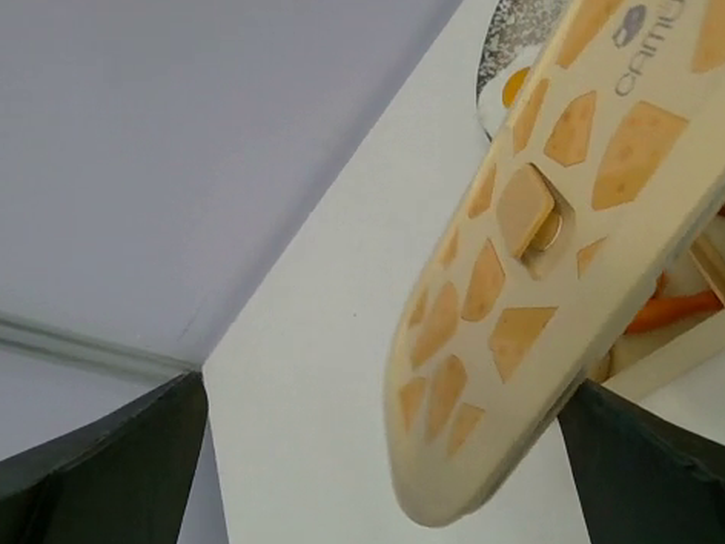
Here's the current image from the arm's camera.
depth at the spot at (8,415) - 62 cm
the spot at (189,189) camera depth - 66 cm
estimated depth of the spot at (120,432) - 10 cm
closest to lens, the spot at (708,377) or the spot at (320,63) - The spot at (708,377)
the spot at (691,423) depth estimate - 30 cm
depth to the spot at (240,151) - 65 cm
